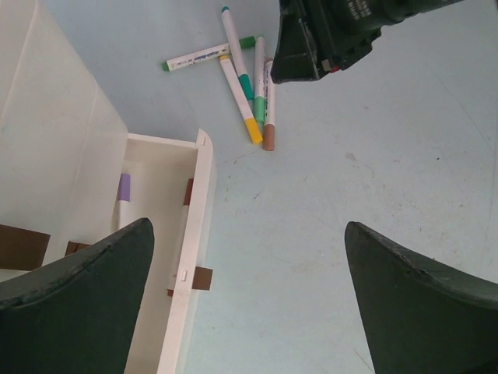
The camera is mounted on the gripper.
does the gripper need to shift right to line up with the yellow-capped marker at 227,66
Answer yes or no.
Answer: No.
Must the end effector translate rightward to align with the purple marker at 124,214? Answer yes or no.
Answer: No.
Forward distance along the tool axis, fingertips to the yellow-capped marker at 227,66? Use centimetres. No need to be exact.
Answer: 30 cm.
